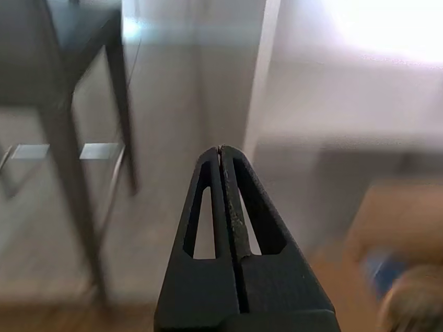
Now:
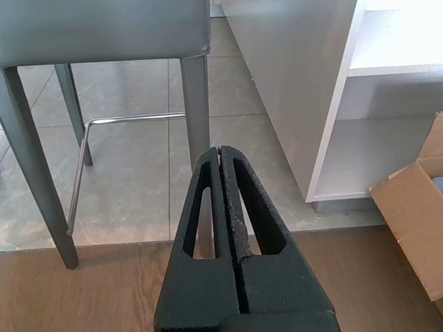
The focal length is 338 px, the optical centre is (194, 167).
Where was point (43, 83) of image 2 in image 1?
out of view
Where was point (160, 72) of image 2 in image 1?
hidden
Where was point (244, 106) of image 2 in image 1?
[194, 140]
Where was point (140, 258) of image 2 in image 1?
[31, 320]
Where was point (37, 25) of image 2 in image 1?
out of view
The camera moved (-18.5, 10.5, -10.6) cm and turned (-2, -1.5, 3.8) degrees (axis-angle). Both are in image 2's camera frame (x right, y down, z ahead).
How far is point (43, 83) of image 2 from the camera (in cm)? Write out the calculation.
In image 1: out of view, so can't triangulate
Depth by eye ≈ 169.0 cm
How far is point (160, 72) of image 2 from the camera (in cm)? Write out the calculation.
In image 1: hidden, so can't triangulate
Depth by eye ≈ 173.0 cm
